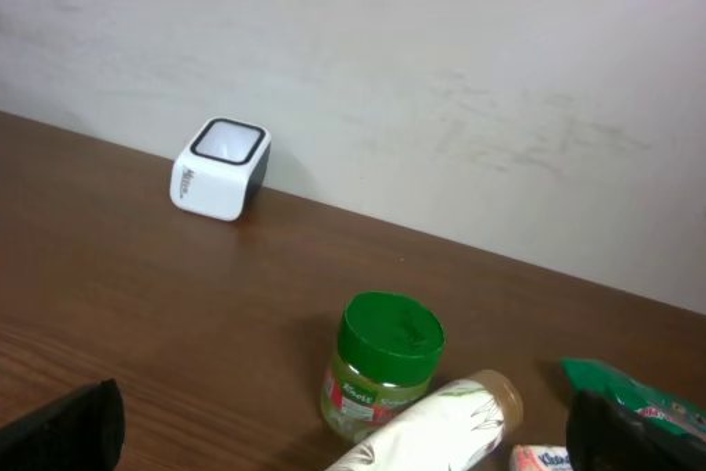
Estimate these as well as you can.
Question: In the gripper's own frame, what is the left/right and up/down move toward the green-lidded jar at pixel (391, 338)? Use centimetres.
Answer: 3.3 to the right, 8.8 down

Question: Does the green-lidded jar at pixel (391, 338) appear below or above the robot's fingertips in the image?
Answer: above

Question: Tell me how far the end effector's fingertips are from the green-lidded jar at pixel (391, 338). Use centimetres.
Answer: 17.6

